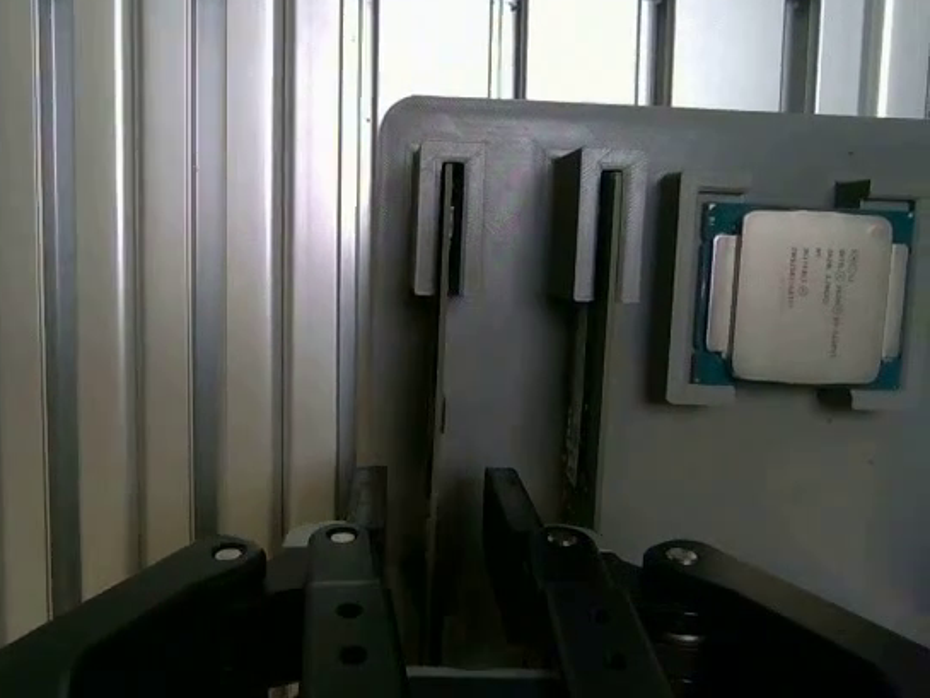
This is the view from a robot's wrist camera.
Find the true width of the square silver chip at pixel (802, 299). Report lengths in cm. 3.8 cm.
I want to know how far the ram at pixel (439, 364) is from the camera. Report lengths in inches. 6.0 in.
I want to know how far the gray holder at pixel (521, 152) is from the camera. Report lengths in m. 0.172 m.
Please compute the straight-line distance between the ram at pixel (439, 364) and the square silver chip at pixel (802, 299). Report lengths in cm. 9.1 cm.
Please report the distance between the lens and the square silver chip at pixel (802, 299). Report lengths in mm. 162 mm.
